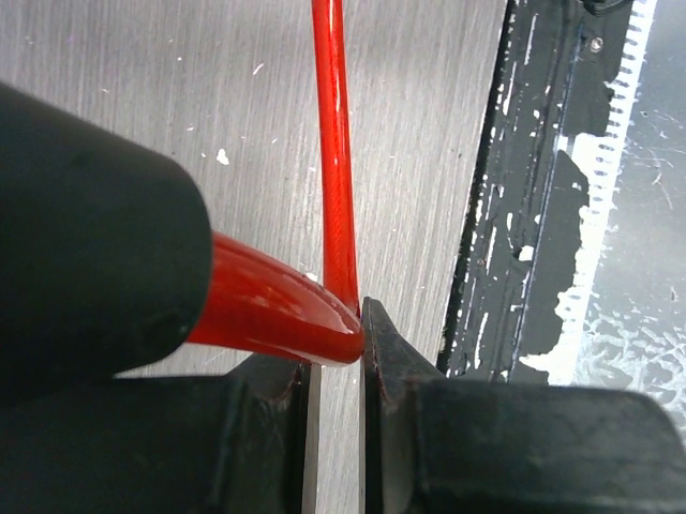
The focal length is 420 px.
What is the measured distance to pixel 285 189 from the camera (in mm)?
303

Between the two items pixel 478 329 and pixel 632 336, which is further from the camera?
pixel 632 336

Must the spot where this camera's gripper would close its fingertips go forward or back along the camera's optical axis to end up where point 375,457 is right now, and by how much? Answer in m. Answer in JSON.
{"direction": "back", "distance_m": 0.087}

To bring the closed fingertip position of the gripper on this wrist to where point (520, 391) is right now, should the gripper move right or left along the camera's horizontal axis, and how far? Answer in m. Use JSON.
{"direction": "right", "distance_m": 0.017}

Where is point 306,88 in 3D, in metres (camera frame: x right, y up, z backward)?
(-0.026, 0.121, -0.296)

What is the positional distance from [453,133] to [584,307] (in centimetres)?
20.0

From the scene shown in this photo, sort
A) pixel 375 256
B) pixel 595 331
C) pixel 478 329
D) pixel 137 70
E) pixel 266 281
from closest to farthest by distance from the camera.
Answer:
1. pixel 266 281
2. pixel 137 70
3. pixel 375 256
4. pixel 478 329
5. pixel 595 331

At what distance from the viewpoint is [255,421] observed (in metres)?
0.047

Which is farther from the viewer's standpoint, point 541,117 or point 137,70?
point 541,117

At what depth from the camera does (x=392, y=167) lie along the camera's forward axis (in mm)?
319

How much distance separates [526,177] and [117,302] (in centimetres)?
36.1

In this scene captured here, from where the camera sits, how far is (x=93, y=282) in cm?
3.6

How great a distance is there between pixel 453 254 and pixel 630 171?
0.592 ft

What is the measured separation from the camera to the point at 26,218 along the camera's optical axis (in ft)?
0.109

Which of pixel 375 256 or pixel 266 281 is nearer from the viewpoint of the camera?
pixel 266 281

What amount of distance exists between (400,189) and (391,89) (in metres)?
0.073

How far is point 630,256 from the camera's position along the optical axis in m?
0.380

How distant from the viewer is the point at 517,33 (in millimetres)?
326

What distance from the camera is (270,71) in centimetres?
28.8

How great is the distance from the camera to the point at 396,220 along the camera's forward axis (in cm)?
32.6

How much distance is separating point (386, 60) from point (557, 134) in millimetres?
158

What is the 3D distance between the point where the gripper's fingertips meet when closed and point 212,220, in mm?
176

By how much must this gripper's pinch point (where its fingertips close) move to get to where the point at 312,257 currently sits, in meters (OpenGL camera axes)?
(-0.021, 0.018, -0.166)

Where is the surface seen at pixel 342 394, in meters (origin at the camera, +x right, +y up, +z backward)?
(-0.001, -0.109, -0.338)

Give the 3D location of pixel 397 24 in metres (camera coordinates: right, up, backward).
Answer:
(0.039, 0.171, -0.303)

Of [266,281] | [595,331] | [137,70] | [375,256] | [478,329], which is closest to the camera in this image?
[266,281]

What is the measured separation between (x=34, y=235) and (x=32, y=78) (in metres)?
0.300
